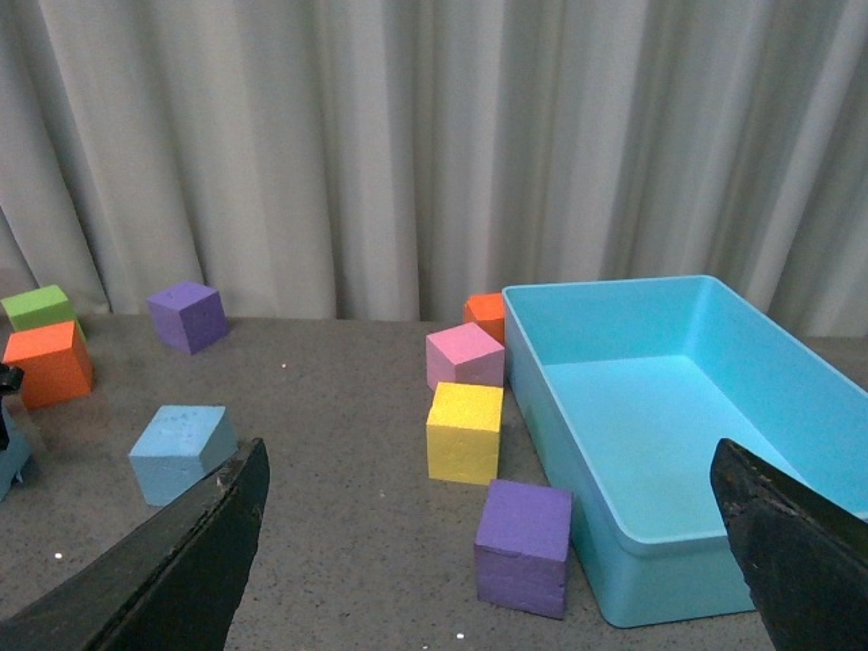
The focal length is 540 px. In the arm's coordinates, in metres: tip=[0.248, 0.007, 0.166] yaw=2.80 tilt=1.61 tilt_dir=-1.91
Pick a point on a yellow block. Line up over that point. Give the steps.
Yellow block: at (463, 427)
Spot straight below the gripper: below the image
Gap right in the image ≈ 0.008 m
Gap up in the image ≈ 0.265 m
Image right, in the arm's axes = (cos(yaw), sin(yaw)) = (cos(2.80), sin(2.80)) = (-0.942, 0.335)
Image up, in the arm's axes = (-sin(yaw), cos(yaw)) = (-0.335, -0.942)
Move = gap right * image right + gap up * image up = 0.008 * (-0.942, 0.335) + 0.265 * (-0.335, -0.942) = (-0.096, -0.247) m
Goal = tip + move = (0.248, 0.007) + (-0.096, -0.247) = (0.152, -0.240) m
Length of the move = sqrt((-0.096)^2 + (-0.247)^2) = 0.265 m
Lined up to begin with (within 0.02 m)? 0.265 >= 0.02, so no
